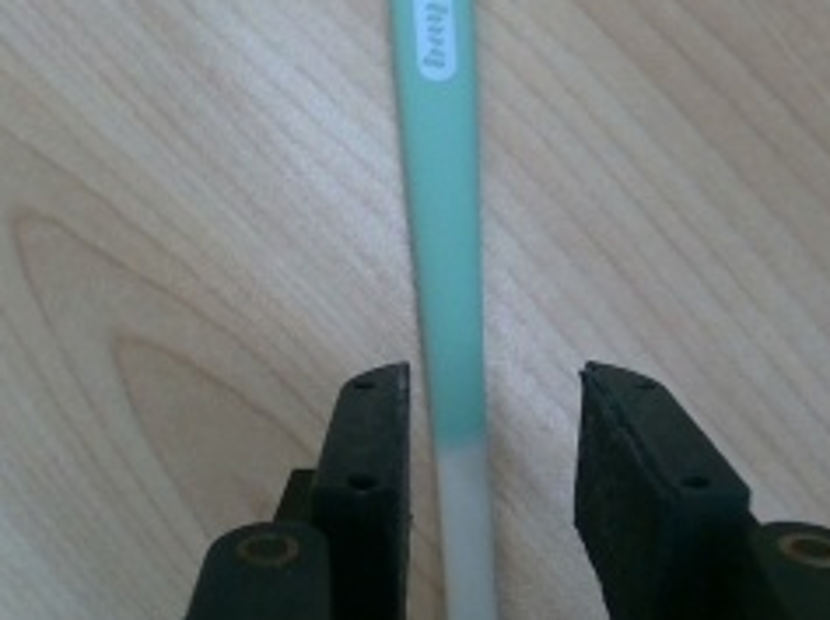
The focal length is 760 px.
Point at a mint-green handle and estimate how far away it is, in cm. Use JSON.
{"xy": [432, 5], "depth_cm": 13.5}
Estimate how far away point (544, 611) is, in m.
0.14
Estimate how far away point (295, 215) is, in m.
0.14
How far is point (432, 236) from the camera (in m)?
0.14
